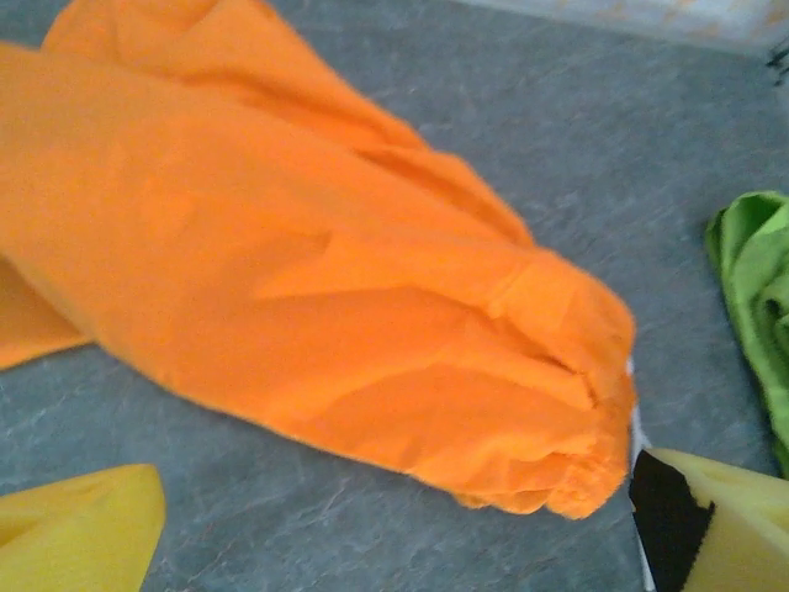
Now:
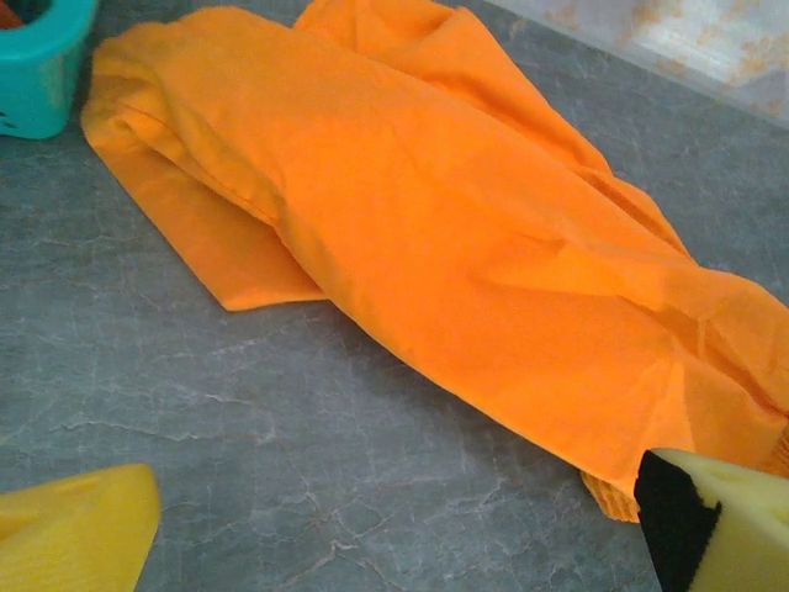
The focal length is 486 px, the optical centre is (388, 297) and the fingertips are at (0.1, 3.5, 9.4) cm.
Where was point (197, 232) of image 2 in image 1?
out of view
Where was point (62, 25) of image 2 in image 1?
out of view
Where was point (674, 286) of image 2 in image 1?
[461, 266]
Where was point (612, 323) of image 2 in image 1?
[395, 316]
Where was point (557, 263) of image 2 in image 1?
[327, 258]
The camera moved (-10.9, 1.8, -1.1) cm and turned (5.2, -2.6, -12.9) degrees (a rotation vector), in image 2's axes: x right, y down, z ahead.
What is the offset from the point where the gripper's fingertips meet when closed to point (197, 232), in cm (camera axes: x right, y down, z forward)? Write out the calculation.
Match in image 1: out of view, so can't triangulate
Depth ≈ 27.8 cm
Right of the camera = (x − centre x) × depth / focal length = (197 − 388) × 27.8 / 486 = -10.9 cm
Down from the camera = (y − centre y) × depth / focal length = (232 − 297) × 27.8 / 486 = -3.7 cm
Offset = (right, down, depth) − fingertips = (-10.9, -3.7, 27.8) − (0.1, 3.5, 9.4) = (-11.0, -7.2, 18.4) cm
Would the fingertips close on that exact spot? no
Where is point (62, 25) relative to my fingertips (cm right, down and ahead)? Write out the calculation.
Match in image 1: out of view, so can't triangulate
Depth ≈ 20.5 cm
Right of the camera ≈ -13.9 cm
Down from the camera ≈ -11.6 cm
Offset = (right, down, depth) − fingertips = (-13.9, -11.6, 20.5) − (0.1, 3.5, 9.4) = (-14.0, -15.1, 11.1) cm
Would the fingertips close on that exact spot? no
